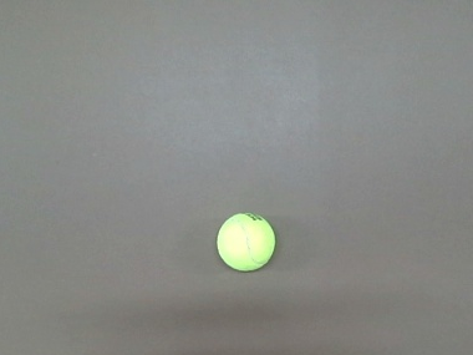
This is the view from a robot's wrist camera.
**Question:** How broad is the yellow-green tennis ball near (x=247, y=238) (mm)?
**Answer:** 64 mm

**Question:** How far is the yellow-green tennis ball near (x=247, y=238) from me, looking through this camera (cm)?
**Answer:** Depth: 52.6 cm.

